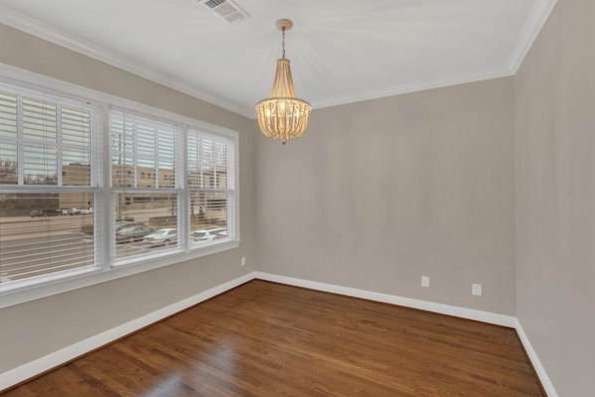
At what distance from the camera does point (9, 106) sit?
6.54 ft

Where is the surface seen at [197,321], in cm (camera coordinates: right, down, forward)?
(-110, 136, 300)

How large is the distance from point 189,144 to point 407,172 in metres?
2.71

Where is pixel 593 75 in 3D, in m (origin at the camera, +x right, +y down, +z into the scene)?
(1.48, -0.62, 1.39)

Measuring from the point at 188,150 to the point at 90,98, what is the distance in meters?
1.14

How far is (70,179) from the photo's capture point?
2316 millimetres

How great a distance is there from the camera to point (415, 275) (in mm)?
3323

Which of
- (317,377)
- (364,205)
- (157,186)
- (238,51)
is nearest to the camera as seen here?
(317,377)

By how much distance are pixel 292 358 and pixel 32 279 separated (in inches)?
85.2

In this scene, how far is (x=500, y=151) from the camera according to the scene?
9.46 ft

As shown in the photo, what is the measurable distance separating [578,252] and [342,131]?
8.87 ft

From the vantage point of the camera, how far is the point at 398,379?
208cm

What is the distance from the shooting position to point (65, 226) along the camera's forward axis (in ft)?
7.52

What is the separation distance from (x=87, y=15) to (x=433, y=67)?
309 centimetres

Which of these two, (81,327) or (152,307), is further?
(152,307)

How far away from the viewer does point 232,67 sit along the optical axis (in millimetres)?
2846

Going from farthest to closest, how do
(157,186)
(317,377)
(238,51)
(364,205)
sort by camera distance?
(364,205) > (157,186) > (238,51) > (317,377)

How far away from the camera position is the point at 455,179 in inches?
122

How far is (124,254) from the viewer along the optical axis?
8.95 ft

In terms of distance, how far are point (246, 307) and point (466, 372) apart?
7.58 feet

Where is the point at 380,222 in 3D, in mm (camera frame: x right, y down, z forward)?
(1059, 312, 3509)

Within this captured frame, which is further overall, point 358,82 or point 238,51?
point 358,82

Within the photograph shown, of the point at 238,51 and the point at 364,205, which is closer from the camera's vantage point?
the point at 238,51
